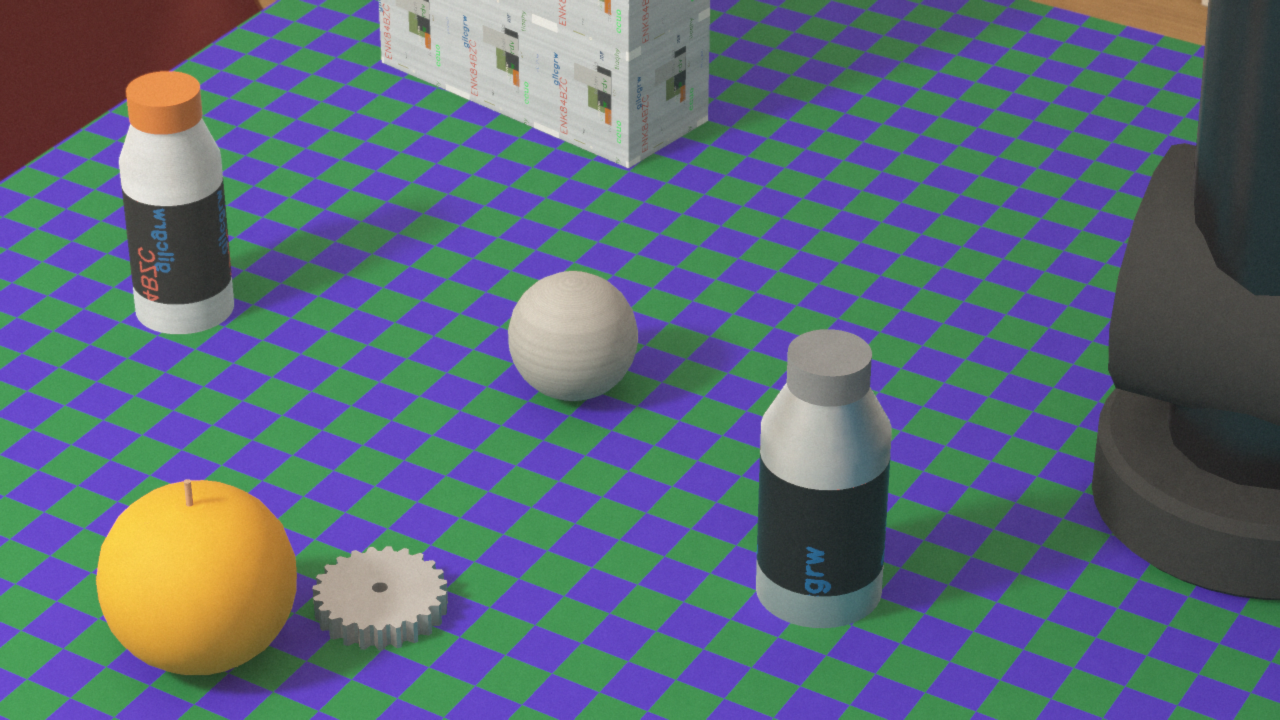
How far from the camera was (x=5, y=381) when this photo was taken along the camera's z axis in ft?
4.00

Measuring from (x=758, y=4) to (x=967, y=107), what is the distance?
0.473 ft

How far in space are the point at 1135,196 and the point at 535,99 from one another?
0.928 ft

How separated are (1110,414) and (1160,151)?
0.27 metres

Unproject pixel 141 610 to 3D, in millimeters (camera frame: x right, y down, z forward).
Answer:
(-174, 88, 1029)

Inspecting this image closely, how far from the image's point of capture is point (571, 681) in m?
1.06

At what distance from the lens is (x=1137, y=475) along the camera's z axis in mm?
1110

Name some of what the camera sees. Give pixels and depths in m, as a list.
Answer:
- gear (380, 598): 1.087 m

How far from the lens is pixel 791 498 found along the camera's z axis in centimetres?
106.0

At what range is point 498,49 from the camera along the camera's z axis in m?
1.39

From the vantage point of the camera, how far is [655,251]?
130.6 centimetres

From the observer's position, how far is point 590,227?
1323 mm

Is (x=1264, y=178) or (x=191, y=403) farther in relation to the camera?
(x=191, y=403)

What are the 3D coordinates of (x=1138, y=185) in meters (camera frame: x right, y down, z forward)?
(0.229, -0.080, 1.355)

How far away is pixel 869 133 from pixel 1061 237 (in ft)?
0.40

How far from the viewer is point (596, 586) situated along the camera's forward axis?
3.638 feet

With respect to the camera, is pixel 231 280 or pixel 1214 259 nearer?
pixel 1214 259

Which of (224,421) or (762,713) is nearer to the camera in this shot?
(762,713)
